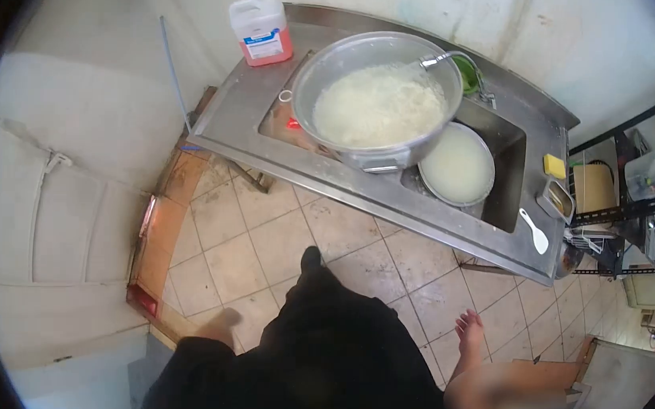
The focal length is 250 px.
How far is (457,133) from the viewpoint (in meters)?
0.90

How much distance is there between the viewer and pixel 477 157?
88.1 centimetres

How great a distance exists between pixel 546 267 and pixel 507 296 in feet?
3.23

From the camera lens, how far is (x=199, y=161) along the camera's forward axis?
1.77m

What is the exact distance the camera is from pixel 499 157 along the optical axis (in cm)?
93.9

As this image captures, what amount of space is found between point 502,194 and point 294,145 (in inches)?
33.80

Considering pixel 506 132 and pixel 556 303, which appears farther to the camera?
pixel 556 303

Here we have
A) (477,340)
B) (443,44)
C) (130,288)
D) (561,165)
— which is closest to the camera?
(477,340)

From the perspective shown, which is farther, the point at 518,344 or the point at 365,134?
the point at 518,344

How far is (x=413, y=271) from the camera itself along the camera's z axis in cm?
147.3

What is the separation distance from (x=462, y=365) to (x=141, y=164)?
7.874 ft

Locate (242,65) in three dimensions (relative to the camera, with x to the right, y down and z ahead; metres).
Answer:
(-0.366, -0.584, 0.871)

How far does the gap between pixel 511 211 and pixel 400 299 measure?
96.6 centimetres

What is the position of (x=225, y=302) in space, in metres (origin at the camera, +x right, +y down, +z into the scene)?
(-0.741, 0.689, 1.548)

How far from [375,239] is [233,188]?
106.9 cm

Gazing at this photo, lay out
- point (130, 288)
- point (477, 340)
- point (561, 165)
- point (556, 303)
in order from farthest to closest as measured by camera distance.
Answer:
1. point (130, 288)
2. point (556, 303)
3. point (561, 165)
4. point (477, 340)

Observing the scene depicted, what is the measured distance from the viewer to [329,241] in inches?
61.35

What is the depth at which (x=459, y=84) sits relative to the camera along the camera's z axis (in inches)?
20.86

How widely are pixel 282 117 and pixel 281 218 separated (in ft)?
2.99

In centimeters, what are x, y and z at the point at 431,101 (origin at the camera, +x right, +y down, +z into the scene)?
(36.1, -36.8, 75.3)

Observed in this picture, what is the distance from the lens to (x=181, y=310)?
5.095 ft

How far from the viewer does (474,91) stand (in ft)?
2.48

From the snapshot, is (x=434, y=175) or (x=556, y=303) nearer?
(x=434, y=175)
